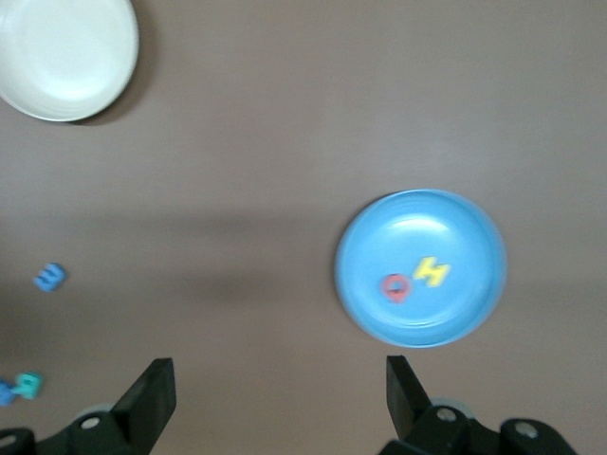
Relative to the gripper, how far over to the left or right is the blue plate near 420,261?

6.2 inches to the right

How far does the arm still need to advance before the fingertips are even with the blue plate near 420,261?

~11.6 inches

